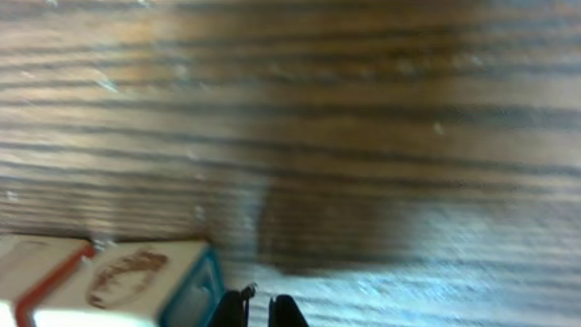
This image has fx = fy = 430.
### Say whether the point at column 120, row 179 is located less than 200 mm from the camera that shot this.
yes

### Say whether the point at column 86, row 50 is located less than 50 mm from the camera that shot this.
no

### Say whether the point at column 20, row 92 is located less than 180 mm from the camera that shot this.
yes

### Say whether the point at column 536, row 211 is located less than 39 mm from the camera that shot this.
no

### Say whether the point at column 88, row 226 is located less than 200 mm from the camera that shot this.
yes

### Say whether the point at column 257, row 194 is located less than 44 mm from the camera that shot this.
no

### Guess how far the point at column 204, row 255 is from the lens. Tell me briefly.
Maybe 106 mm.

